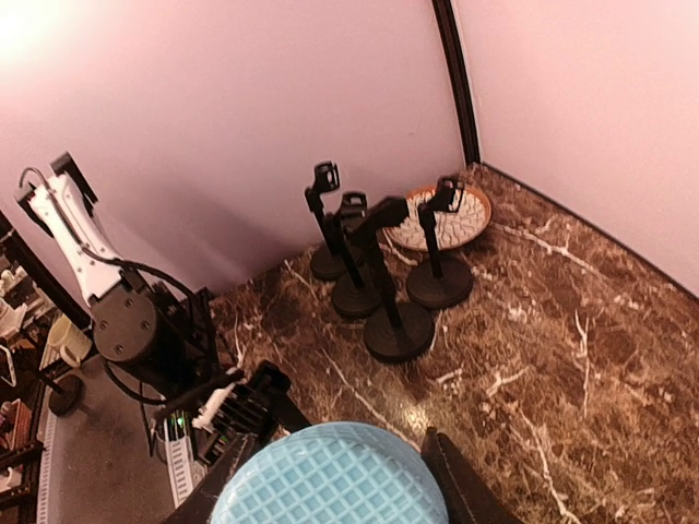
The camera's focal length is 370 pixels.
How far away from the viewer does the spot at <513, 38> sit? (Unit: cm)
~55.4 cm
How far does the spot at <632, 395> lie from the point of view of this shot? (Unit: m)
~0.356 m
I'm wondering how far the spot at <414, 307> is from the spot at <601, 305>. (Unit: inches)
~11.7 in
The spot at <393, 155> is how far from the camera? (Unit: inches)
~32.4 in
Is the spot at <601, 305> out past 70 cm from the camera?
no
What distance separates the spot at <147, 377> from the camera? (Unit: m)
~0.259 m
